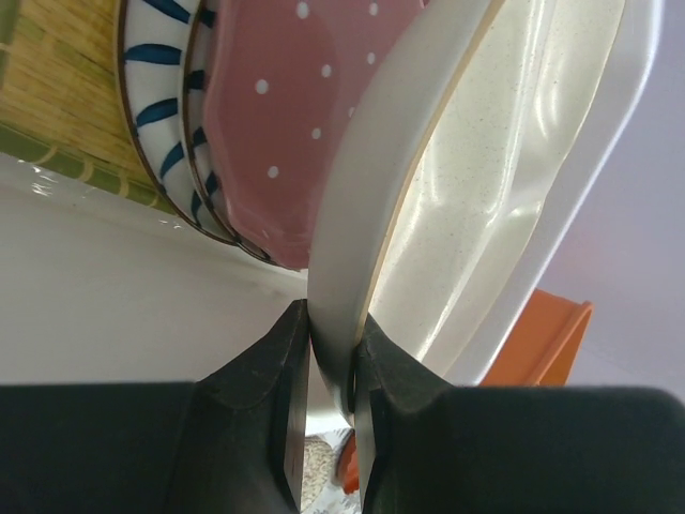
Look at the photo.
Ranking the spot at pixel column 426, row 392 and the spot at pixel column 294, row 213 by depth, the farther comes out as the spot at pixel column 294, row 213.
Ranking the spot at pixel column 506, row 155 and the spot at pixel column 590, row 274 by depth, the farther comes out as the spot at pixel column 590, row 274.
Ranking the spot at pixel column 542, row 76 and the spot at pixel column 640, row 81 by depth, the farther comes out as the spot at pixel column 640, row 81.
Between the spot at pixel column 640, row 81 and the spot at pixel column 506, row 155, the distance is 6.9 inches.
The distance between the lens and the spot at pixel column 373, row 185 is 3.7 inches.
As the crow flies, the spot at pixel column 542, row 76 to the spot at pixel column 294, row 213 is 5.7 inches.
